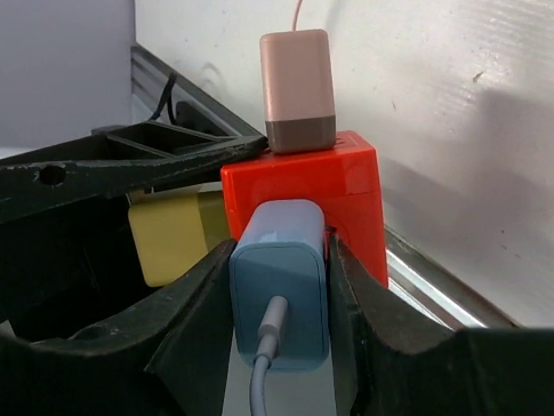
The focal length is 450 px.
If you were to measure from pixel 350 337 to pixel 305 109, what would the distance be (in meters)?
0.098

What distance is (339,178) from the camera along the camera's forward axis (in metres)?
0.162

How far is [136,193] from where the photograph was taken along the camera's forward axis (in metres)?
0.203

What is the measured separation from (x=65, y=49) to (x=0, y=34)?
77 mm

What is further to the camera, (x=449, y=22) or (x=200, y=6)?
(x=200, y=6)

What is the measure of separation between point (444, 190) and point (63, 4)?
576mm

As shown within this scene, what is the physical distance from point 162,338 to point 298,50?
117mm

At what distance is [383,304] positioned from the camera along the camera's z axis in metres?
0.091

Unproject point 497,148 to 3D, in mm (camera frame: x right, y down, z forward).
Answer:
(111, -30, 218)

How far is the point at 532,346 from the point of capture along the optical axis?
0.032 meters

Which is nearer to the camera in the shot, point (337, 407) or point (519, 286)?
point (337, 407)

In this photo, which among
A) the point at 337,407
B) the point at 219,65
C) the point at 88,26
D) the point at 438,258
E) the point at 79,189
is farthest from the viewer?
the point at 88,26

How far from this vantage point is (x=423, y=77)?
0.810ft

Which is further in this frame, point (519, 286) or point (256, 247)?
point (519, 286)

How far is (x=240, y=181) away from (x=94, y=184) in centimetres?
5.6

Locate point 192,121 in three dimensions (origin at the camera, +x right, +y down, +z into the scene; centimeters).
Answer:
(-9.6, -9.8, 51.1)

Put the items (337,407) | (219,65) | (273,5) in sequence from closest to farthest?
(337,407) → (273,5) → (219,65)

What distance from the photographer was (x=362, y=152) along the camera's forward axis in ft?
0.527

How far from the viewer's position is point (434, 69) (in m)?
0.239

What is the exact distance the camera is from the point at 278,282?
0.428ft

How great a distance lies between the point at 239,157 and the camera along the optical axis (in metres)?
0.173

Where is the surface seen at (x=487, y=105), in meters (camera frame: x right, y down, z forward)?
(0.105, -0.051, 0.218)

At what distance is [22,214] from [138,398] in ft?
0.431
